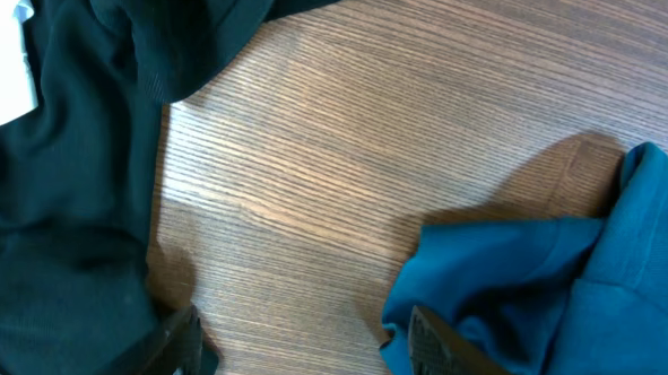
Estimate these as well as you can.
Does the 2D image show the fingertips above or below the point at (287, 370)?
Above
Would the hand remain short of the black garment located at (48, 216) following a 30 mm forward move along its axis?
Yes
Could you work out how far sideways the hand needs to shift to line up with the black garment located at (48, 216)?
Left 124 mm
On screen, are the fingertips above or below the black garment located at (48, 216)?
Below
